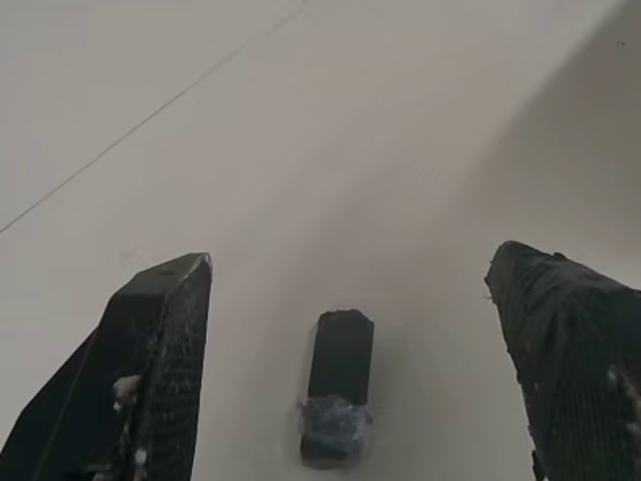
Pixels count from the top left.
<question>So how far away from us is the spot at (398,419) in this picture?
A: 75.7 centimeters
B: 165.8 centimeters
C: 34.5 centimeters
D: 15.7 centimeters</question>
<answer>D: 15.7 centimeters</answer>
<question>what is distance of the spot at (168,306) to the camera
A: 7.8 centimeters
B: 11.9 centimeters
C: 18.3 centimeters
D: 27.9 centimeters</question>
<answer>A: 7.8 centimeters</answer>
<question>Camera-to-small dark grey stub at (338,390) range?
A: 15.1 centimeters
B: 9.7 centimeters
C: 6.3 centimeters</question>
<answer>A: 15.1 centimeters</answer>
